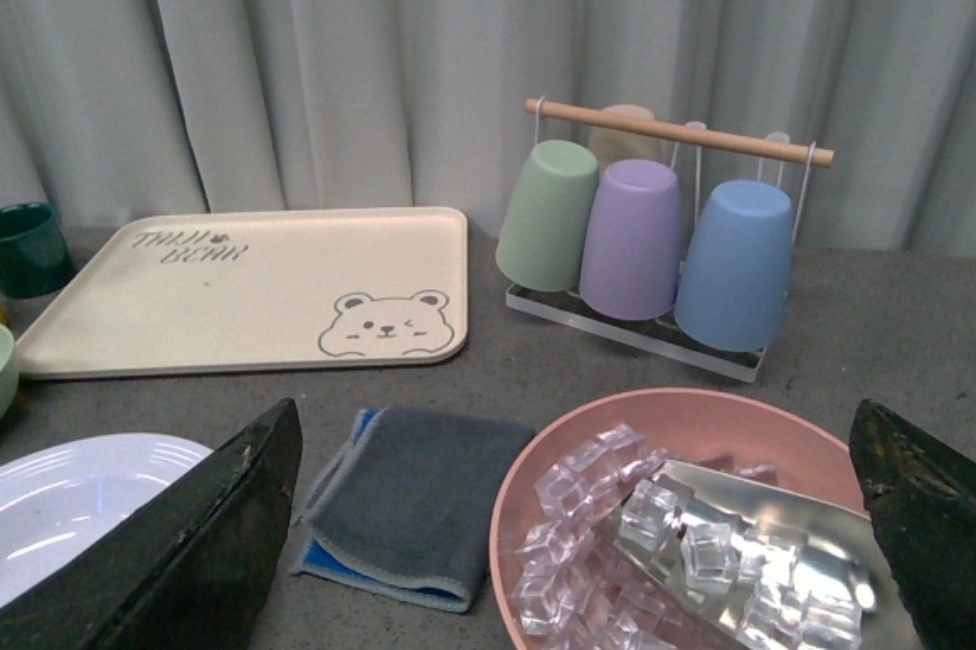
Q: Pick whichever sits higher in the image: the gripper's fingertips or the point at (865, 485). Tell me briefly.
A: In the image, the gripper's fingertips appear higher than the point at (865, 485).
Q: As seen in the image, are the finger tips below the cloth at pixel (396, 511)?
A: No.
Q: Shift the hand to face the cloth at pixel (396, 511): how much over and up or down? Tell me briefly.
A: I'd say 7.8 cm to the left and 26.9 cm down.
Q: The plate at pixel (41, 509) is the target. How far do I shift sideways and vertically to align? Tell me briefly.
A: I'd say 29.4 cm to the left and 26.3 cm down.
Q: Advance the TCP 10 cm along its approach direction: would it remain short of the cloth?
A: yes
